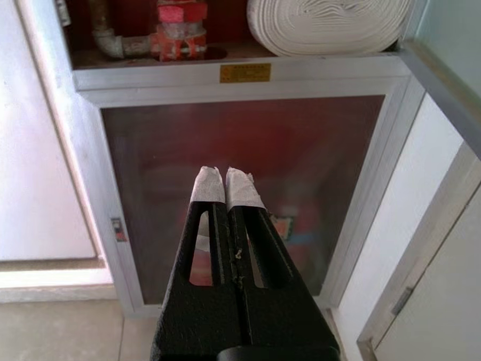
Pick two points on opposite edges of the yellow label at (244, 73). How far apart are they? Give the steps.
Actual size ≈ 9.2 cm
Edge pixels: (220, 74), (270, 72)
Apparent size = sqrt((270 - 220)^2 + (74 - 72)^2) = 50 px
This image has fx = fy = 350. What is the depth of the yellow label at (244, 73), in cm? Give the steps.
Distance from the camera = focal length * actual size / apparent size = 350 * 9.2 / 50 = 64.4 cm
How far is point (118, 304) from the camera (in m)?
1.38
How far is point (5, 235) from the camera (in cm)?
120.0
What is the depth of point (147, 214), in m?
0.85
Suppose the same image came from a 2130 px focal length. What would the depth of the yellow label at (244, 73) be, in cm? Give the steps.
Distance from the camera = focal length * actual size / apparent size = 2130 * 9.2 / 50 = 391.9 cm
